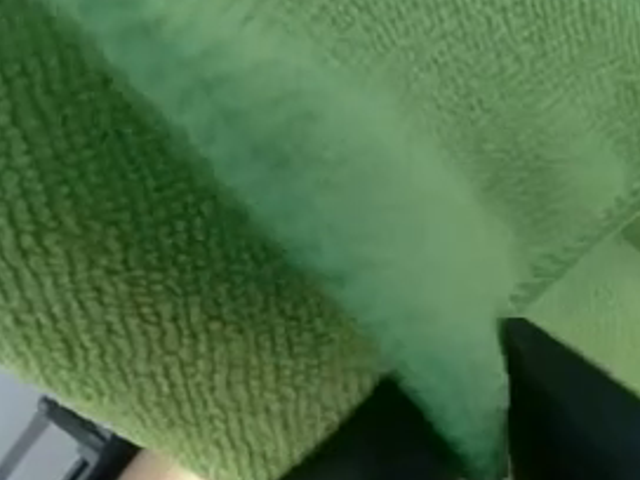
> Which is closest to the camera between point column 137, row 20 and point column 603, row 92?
Point column 137, row 20
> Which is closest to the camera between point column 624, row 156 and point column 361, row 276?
Point column 361, row 276
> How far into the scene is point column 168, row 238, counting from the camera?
Approx. 8.5 cm
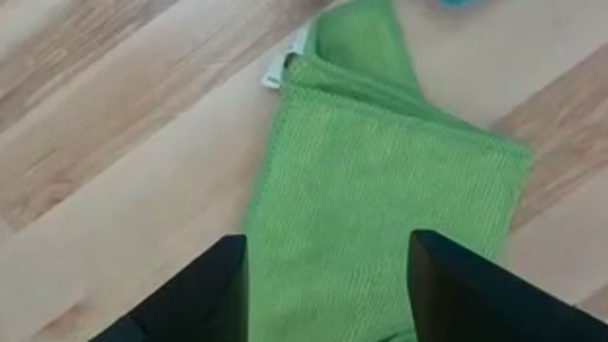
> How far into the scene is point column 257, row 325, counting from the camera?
Approx. 28.2 cm
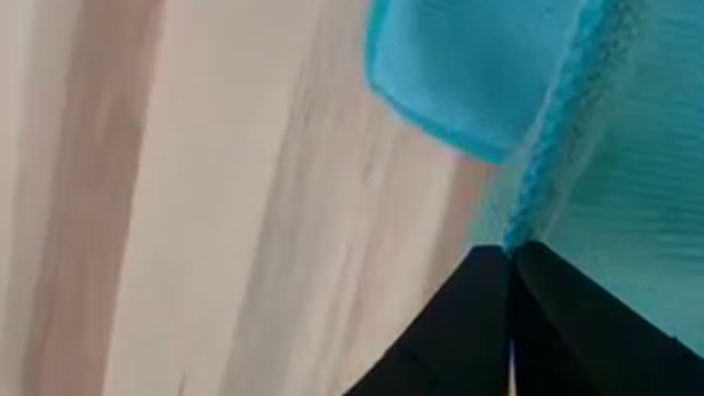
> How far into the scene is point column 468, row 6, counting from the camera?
Approx. 18.7 cm
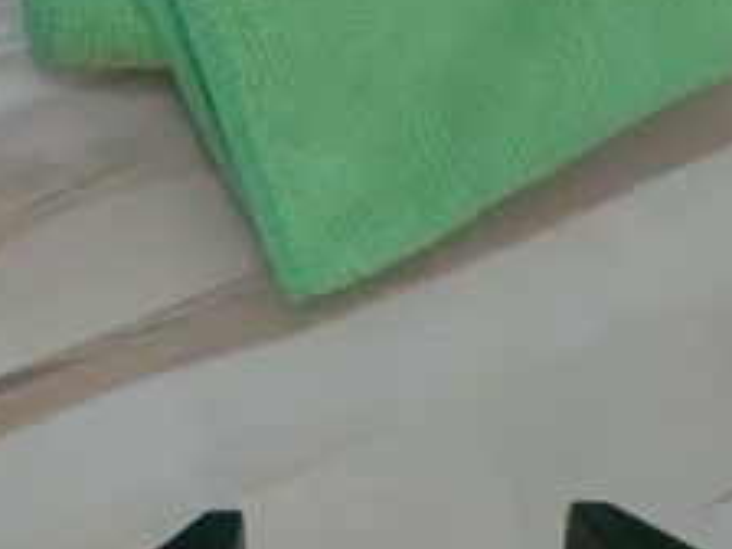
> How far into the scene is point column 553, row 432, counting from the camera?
Approx. 23.8 cm
